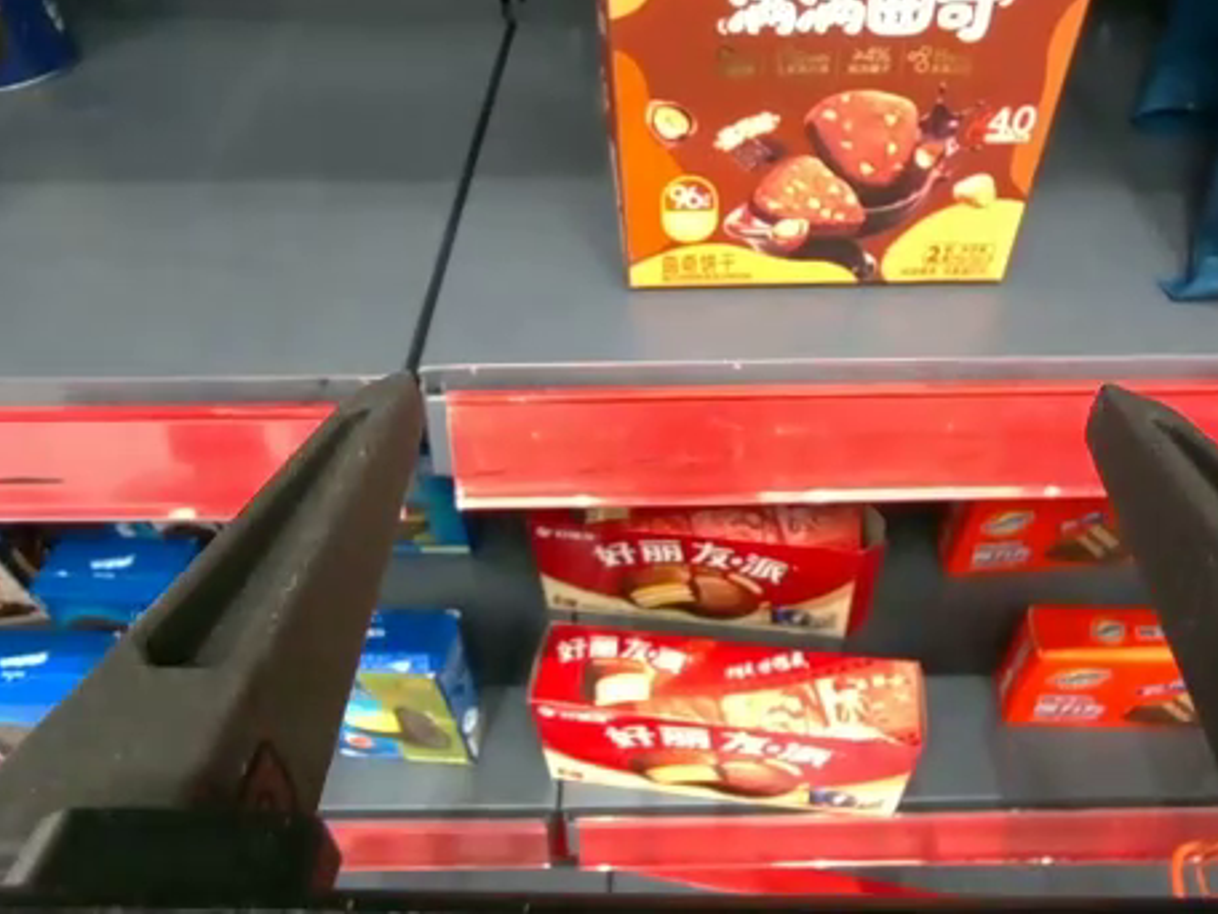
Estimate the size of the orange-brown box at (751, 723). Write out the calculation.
Actual span ≈ 23.4 cm
Endpoints: (529, 700), (922, 742)
Span in pixels = √((922 − 529)² + (742 − 700)²) = 395 px
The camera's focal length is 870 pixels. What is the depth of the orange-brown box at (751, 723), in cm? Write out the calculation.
Depth = focal length × actual span / span in pixels = 870 × 23.4 / 395 = 51.5 cm
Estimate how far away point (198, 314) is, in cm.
31.0
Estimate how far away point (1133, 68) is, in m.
0.431
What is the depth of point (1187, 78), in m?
0.378
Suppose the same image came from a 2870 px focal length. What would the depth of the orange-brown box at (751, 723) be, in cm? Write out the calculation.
Depth = focal length × actual span / span in pixels = 2870 × 23.4 / 395 = 170.0 cm
